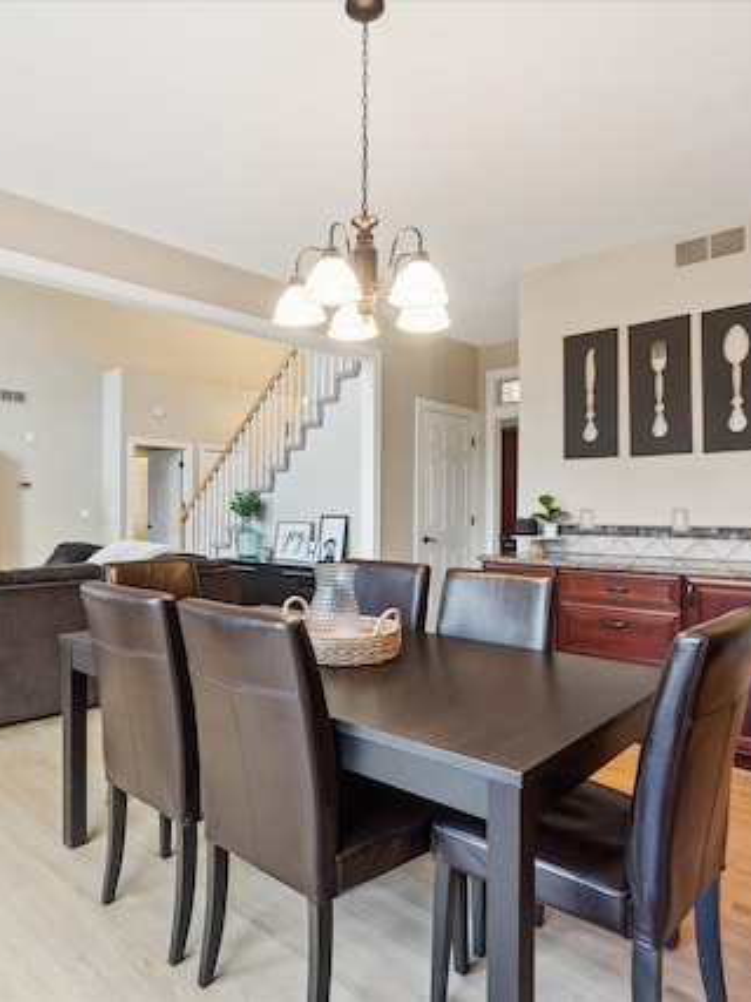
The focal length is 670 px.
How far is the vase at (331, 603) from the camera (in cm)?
203.3
